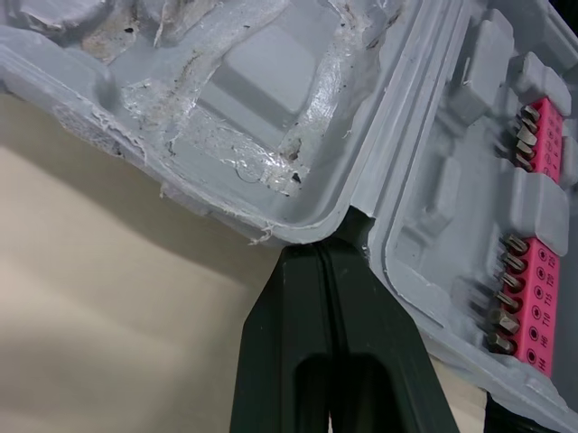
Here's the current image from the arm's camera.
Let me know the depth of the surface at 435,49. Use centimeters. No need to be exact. 13 cm
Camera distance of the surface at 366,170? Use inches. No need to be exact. 4 in
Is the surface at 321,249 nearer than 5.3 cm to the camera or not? No
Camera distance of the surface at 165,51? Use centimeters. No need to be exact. 9 cm
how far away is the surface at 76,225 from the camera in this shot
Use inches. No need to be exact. 3 in
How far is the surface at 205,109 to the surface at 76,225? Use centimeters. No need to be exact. 4 cm
